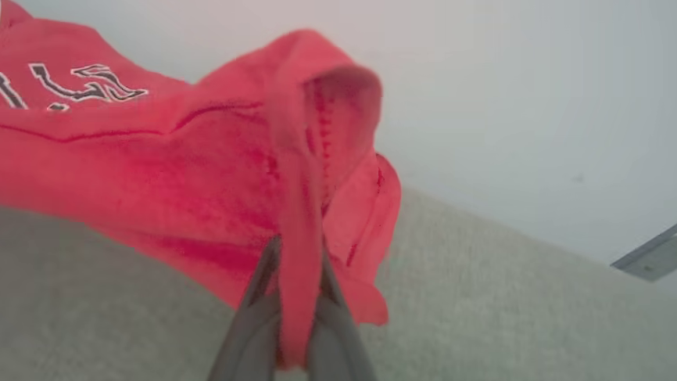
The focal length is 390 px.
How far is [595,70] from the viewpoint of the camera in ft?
1.139

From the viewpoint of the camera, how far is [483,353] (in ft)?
0.761

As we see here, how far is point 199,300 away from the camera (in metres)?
0.203

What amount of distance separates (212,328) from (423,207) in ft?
0.563

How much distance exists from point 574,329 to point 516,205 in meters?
0.238

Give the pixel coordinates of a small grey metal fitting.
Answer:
[668, 253]

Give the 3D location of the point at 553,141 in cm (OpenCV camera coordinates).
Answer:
(20.9, -4.8, 40.7)

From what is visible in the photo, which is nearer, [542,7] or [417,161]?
[542,7]

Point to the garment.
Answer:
(137, 154)

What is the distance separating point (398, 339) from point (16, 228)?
0.739ft

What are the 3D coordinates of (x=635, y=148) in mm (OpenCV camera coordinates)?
(276, -40, 395)

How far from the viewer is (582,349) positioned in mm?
253

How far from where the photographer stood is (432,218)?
11.44 inches

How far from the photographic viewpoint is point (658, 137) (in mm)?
382

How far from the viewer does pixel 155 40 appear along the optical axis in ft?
1.334

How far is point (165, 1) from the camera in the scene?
0.371 metres

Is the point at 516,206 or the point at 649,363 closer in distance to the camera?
the point at 649,363

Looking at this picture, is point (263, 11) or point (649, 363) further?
point (263, 11)

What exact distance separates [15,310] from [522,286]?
29.6 centimetres
